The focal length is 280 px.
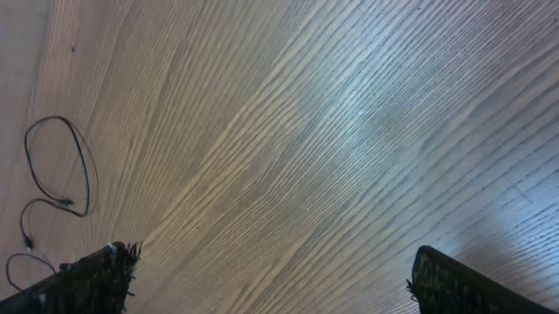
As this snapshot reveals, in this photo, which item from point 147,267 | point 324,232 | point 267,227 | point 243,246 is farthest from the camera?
point 147,267

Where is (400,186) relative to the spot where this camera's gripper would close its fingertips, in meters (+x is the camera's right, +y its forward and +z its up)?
(0.122, 0.184, 0.005)

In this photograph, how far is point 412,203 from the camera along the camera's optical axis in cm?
27.8

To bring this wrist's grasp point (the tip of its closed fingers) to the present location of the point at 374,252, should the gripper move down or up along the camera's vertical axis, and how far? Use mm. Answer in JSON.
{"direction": "down", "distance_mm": 71}

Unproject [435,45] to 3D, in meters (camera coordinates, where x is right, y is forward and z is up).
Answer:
(0.135, 0.240, 0.094)

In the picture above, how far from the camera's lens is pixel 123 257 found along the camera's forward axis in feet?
0.285

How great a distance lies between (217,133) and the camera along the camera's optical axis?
36.5 cm

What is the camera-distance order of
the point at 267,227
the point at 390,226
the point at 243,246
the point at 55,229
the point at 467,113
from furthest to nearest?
the point at 55,229
the point at 243,246
the point at 267,227
the point at 390,226
the point at 467,113

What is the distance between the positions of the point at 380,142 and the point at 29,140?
2.298ft

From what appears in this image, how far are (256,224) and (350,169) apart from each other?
0.486 feet

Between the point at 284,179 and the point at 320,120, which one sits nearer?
the point at 320,120

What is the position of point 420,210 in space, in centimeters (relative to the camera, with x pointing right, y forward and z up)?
(14.1, 27.6, -5.4)

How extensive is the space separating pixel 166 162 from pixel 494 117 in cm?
39.4

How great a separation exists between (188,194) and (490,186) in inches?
14.16

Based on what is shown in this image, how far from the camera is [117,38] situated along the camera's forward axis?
407mm

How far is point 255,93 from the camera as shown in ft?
1.074

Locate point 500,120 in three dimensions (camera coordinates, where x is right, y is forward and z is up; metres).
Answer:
(0.184, 0.232, 0.029)

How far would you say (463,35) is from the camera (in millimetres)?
229

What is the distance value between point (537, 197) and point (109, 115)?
54.4cm

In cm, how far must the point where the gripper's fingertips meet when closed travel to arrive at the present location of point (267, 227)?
27.6

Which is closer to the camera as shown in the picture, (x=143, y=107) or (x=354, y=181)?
(x=354, y=181)

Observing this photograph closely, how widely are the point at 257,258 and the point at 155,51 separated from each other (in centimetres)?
31.2

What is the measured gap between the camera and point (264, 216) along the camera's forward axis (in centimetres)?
36.3

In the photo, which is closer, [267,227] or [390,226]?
[390,226]

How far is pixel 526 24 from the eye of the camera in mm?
211

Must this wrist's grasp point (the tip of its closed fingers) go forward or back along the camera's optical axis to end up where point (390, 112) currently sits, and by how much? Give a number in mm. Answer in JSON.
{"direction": "forward", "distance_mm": 173}

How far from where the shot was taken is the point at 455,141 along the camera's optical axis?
249mm
